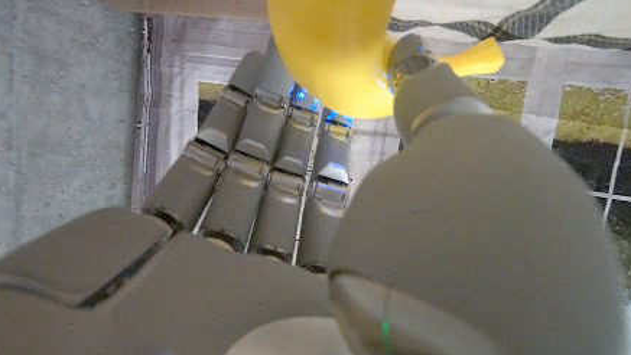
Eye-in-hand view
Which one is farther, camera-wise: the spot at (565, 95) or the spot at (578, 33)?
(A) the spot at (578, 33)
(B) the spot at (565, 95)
(B) the spot at (565, 95)
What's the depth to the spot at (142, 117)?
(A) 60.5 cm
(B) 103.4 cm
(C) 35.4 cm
(A) 60.5 cm
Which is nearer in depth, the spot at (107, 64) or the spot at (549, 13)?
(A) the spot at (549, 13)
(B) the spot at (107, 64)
(A) the spot at (549, 13)
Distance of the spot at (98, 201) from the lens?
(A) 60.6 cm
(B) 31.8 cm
(A) 60.6 cm
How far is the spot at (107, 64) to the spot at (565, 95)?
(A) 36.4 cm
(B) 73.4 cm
(B) 73.4 cm
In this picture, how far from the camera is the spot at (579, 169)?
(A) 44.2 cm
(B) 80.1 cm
(A) 44.2 cm
